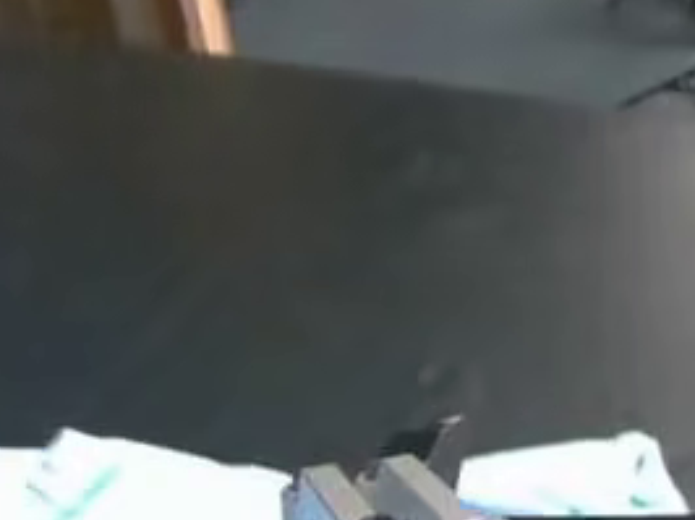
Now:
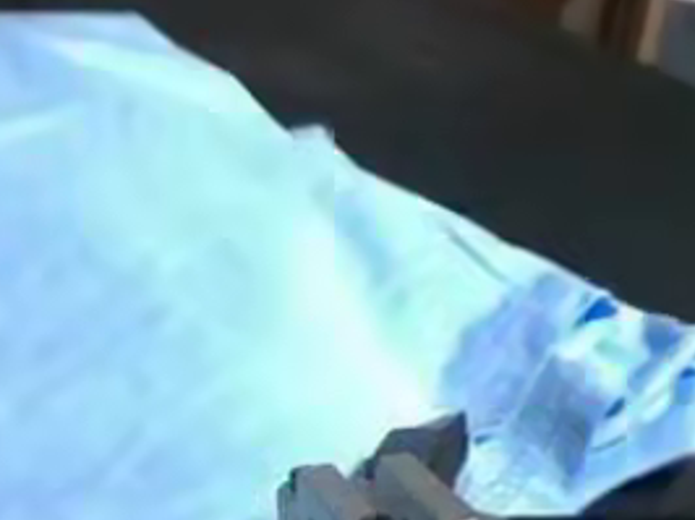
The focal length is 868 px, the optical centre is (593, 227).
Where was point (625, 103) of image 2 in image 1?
out of view
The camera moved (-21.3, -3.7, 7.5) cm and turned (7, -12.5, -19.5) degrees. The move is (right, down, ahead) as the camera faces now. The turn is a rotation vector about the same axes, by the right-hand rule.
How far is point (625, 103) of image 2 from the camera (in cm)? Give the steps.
Match in image 1: out of view, so can't triangulate
Depth by eye ≈ 49.4 cm
